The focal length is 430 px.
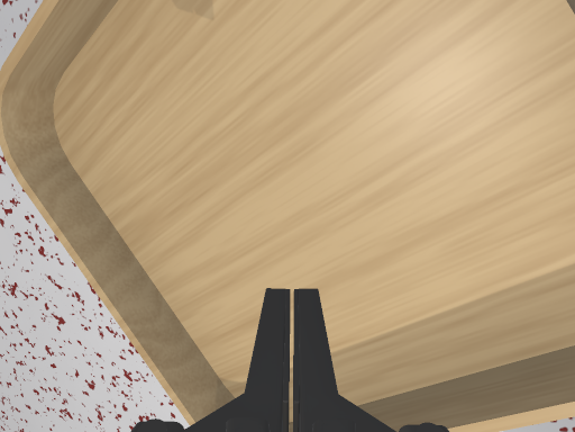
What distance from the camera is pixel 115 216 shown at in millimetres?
255

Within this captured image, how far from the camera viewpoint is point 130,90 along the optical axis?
0.220m

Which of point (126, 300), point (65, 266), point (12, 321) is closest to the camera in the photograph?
point (126, 300)

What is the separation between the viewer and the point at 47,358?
13.46 inches

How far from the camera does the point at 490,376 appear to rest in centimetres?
18.7

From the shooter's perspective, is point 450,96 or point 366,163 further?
point 366,163

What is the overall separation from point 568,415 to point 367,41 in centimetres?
15.6

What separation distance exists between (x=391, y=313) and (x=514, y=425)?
6.4 cm

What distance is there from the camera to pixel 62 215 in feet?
0.772

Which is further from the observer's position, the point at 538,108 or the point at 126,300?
the point at 126,300

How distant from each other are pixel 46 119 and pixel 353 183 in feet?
0.590

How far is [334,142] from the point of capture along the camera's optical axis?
0.186 metres

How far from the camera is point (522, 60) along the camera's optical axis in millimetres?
149

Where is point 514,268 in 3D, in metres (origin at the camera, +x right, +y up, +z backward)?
(0.092, -0.021, -0.173)

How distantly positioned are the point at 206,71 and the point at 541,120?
0.462ft

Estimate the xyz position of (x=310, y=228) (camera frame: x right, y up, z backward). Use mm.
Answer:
(11, -6, -205)

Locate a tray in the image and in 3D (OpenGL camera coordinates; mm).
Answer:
[317, 189], at (14, 12, -196)

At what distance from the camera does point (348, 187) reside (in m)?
0.190
